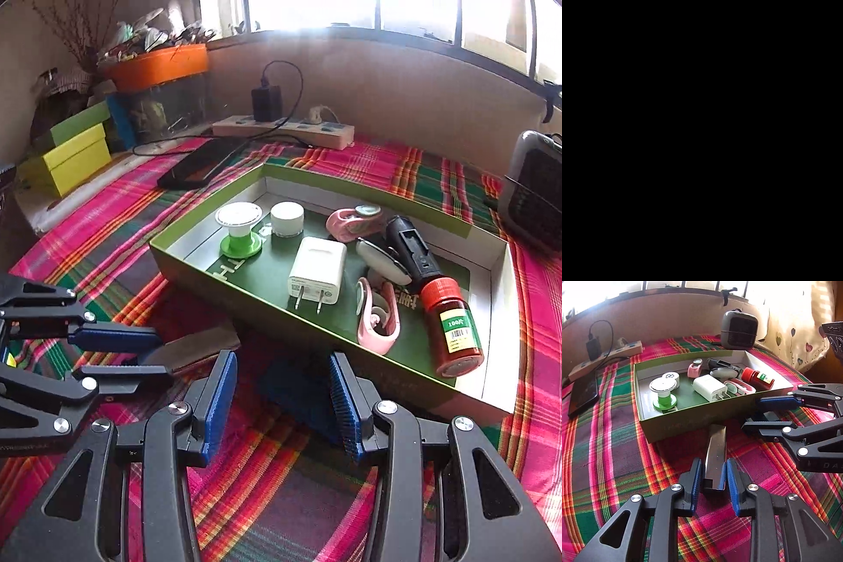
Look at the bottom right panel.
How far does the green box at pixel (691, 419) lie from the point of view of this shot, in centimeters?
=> Approximately 13.6 centimeters.
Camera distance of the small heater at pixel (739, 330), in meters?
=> Roughly 0.327 meters.
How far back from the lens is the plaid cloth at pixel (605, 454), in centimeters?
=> Looks like 12.4 centimeters.
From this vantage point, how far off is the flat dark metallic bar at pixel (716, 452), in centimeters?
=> Its depth is about 12.8 centimeters.
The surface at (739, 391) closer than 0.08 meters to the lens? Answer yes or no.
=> No.
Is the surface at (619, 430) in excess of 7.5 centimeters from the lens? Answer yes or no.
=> Yes.
